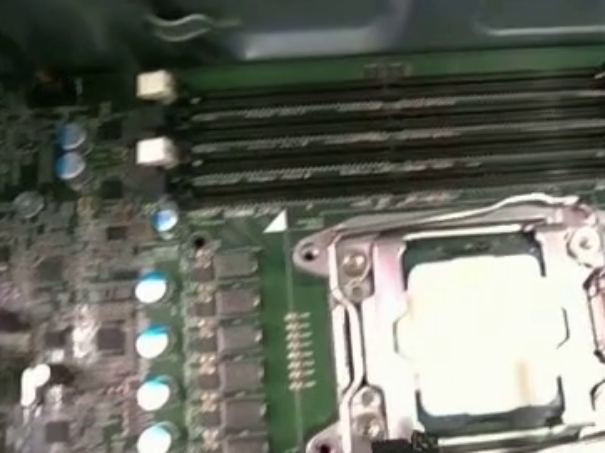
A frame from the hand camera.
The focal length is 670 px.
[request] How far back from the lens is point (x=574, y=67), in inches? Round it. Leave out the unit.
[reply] 8
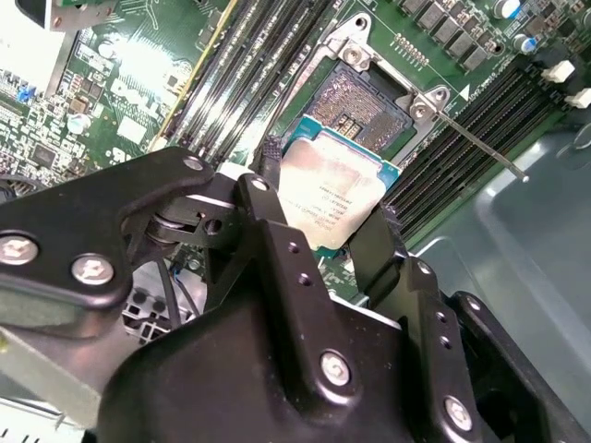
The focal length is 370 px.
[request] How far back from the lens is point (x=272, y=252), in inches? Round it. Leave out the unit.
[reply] 3
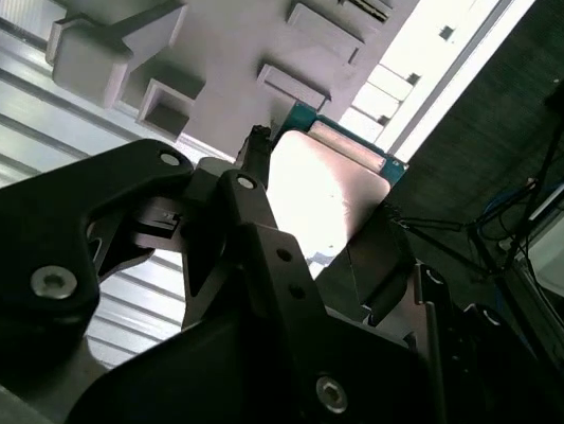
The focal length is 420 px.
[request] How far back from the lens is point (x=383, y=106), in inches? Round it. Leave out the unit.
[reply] 14
